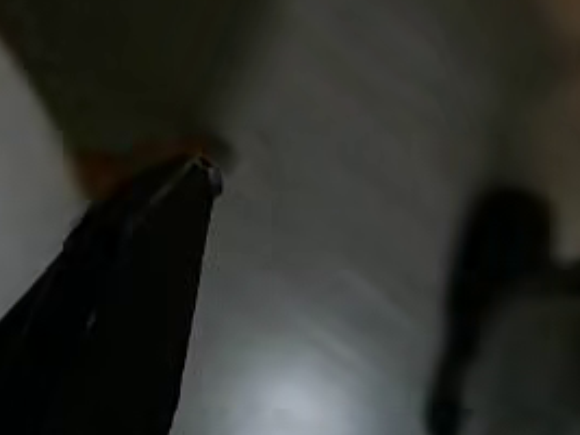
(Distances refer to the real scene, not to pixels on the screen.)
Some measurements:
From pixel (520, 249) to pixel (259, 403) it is 8 inches.
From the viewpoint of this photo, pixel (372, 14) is 23 inches away.
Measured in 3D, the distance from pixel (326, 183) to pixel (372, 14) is 5 inches.
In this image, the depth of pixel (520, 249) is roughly 23 inches.
